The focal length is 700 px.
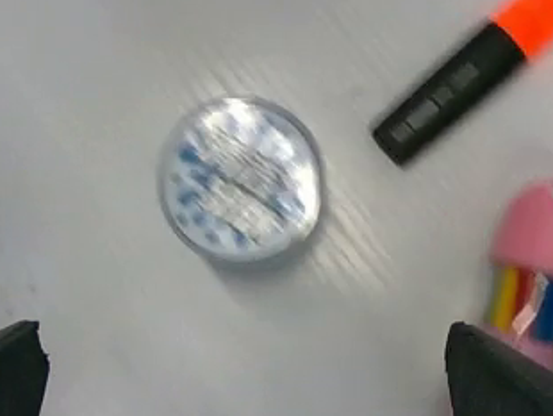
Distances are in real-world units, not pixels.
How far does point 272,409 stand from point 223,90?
152 millimetres

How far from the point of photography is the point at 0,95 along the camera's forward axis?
347 mm

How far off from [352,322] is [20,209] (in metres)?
0.169

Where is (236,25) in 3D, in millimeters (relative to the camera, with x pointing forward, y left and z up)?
(343, 19, 87)

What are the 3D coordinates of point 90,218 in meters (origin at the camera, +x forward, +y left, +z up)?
(0.336, 0.090, -0.005)

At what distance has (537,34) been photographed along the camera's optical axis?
1.040 feet

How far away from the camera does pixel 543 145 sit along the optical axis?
32.6 cm

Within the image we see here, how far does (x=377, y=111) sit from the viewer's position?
333mm

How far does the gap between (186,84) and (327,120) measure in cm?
7.0

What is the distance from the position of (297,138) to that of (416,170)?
3.48 inches

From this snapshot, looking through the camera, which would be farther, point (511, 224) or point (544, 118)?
point (544, 118)

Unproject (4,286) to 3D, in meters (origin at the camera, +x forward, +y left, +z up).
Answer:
(0.335, 0.132, -0.038)

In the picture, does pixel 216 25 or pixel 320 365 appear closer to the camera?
pixel 320 365

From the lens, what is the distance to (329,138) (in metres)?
0.333

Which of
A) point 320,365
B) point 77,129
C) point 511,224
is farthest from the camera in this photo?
point 77,129

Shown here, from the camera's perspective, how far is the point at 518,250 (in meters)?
0.288

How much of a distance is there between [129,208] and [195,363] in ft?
0.263

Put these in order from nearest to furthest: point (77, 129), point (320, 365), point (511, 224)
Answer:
point (511, 224) < point (320, 365) < point (77, 129)

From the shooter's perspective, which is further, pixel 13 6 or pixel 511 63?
pixel 13 6

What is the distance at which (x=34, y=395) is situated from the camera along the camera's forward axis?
0.141 m

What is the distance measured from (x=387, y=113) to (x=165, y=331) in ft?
0.475

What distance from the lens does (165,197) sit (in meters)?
0.263

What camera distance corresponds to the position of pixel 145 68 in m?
0.343
